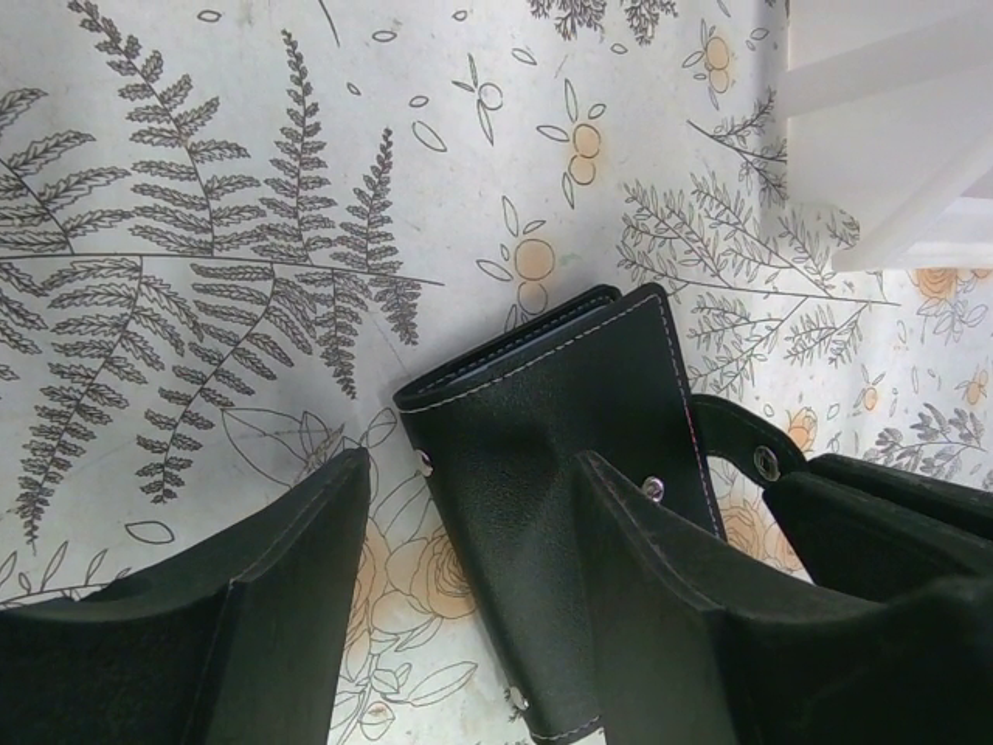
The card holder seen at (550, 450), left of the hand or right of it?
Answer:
right
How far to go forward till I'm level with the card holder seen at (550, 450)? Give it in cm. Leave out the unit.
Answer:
0.8
